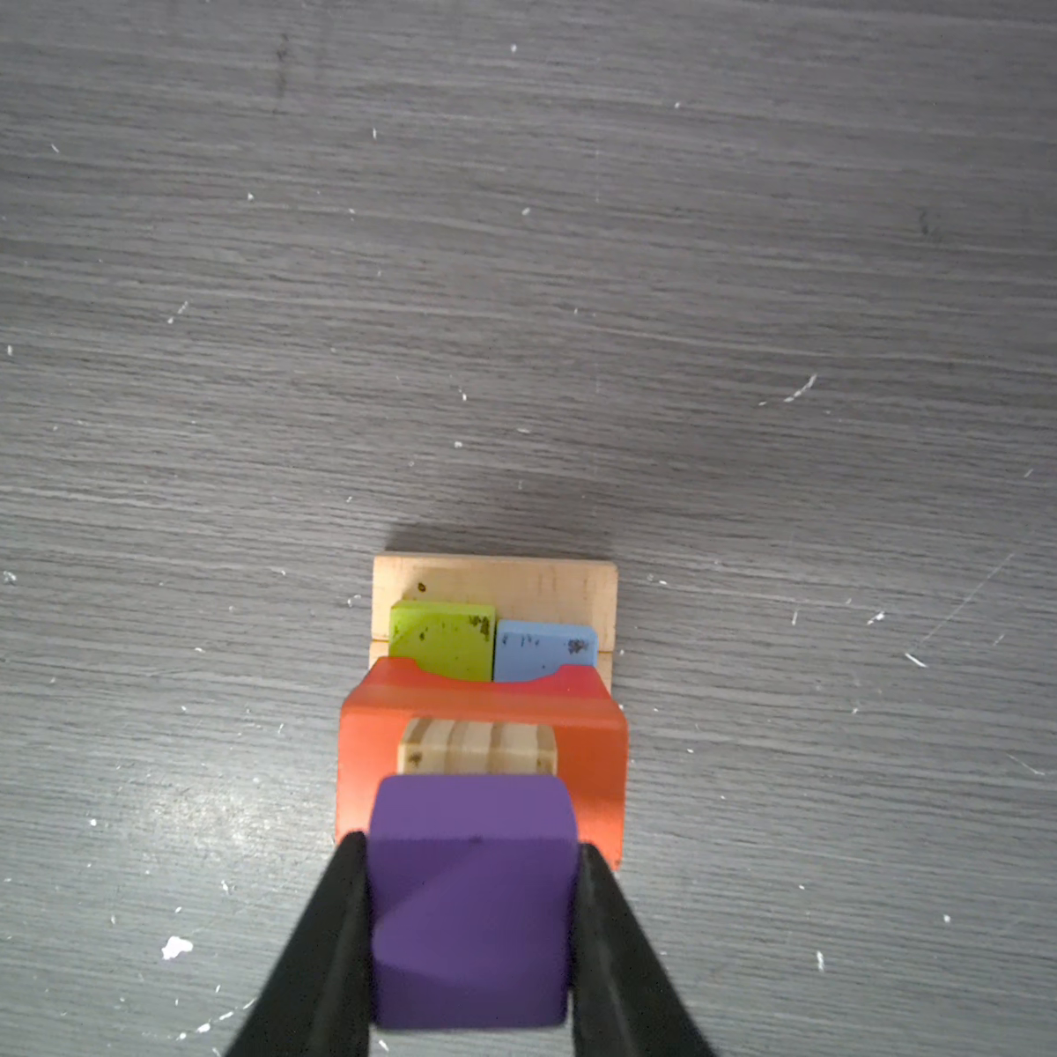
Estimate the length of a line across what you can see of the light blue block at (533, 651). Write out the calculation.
Actual size ~ 2.9 cm
Edges: (494, 651), (598, 651)
Size in pixels = 598 - 494 = 104 px
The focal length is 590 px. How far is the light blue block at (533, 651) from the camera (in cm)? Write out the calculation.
Depth = focal length * actual size / size in pixels = 590 * 2.9 / 104 = 16.5 cm
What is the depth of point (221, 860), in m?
0.204
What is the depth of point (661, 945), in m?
0.197
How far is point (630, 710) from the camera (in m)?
0.193
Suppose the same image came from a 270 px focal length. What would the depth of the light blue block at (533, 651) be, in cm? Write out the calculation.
Depth = focal length * actual size / size in pixels = 270 * 2.9 / 104 = 7.5 cm
